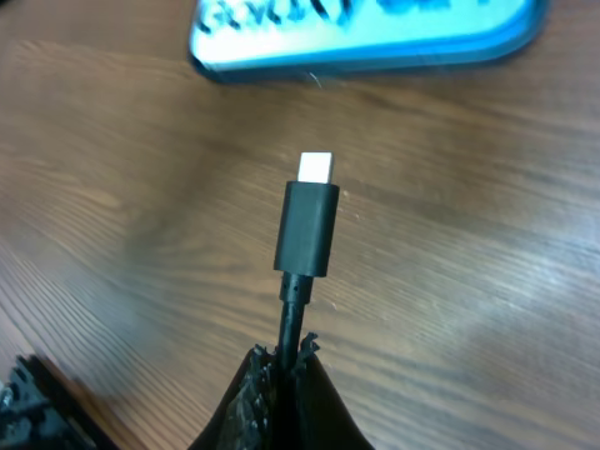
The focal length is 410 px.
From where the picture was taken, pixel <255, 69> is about 13.7 in away.
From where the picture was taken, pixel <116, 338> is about 15.6 in away.
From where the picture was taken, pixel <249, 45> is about 13.4 in away.
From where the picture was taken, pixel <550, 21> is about 10.0 in away.
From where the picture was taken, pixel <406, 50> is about 11.0 in away.
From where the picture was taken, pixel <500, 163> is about 9.9 in away.
